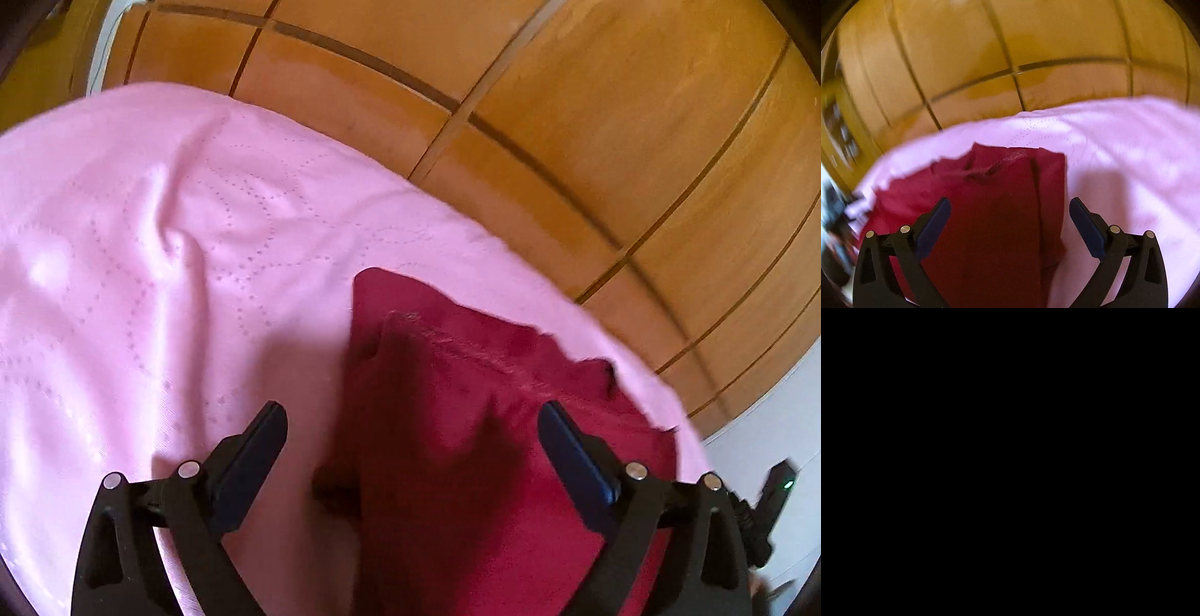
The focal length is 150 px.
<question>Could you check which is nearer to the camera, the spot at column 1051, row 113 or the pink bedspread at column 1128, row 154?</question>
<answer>The nearer to the camera, of the spot at column 1051, row 113 and the pink bedspread at column 1128, row 154, is the pink bedspread at column 1128, row 154.</answer>
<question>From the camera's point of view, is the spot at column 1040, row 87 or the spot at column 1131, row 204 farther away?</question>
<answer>Comparing how far the spot at column 1131, row 204 and the spot at column 1040, row 87 are from the camera, the farther is the spot at column 1040, row 87.</answer>
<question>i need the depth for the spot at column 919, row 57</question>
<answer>The spot at column 919, row 57 appears at a camera distance of 36.6 cm.</answer>
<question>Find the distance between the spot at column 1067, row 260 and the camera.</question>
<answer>From where the picture was taken, the spot at column 1067, row 260 is about 11.6 cm away.</answer>
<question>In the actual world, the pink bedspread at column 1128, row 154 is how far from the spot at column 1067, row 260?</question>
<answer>In the real scene, the pink bedspread at column 1128, row 154 and the spot at column 1067, row 260 are separated by 19.6 cm, point to point.</answer>
